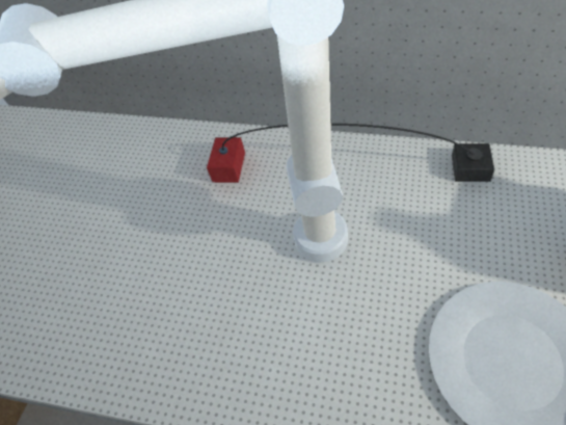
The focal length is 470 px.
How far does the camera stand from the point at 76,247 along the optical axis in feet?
2.887

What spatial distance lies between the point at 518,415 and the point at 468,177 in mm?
400

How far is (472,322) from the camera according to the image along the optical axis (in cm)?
69.0

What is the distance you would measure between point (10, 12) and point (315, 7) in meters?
0.348

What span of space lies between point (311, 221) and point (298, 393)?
248 mm

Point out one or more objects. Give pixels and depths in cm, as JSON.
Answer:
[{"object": "plate", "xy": [517, 366], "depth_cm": 64.7}]

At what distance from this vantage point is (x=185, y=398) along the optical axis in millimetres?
695

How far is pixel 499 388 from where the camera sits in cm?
63.5

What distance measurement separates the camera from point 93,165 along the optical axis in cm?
99.8

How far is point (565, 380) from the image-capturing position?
626mm

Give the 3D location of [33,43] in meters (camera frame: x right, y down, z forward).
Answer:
(-0.261, -0.179, 0.508)

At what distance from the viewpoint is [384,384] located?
2.178 ft

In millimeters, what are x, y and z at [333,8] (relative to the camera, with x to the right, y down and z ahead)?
(48, -190, 430)

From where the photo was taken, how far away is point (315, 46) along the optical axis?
474 millimetres
